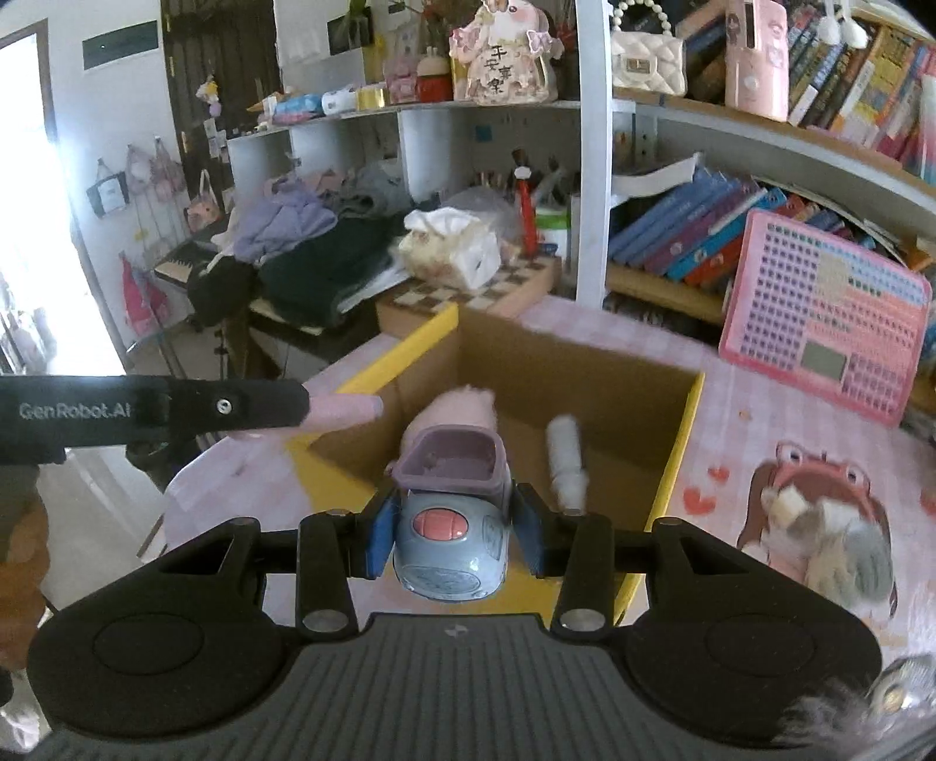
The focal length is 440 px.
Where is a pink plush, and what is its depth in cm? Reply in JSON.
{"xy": [457, 407], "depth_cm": 37.1}
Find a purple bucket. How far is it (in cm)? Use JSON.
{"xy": [453, 459], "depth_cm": 14.2}
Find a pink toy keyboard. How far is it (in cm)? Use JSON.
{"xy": [825, 316], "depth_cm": 41.9}
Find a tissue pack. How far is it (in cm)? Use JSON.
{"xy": [451, 252], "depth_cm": 56.3}
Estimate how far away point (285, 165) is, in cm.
128.3
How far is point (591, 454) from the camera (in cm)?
40.6
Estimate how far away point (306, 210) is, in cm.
69.8
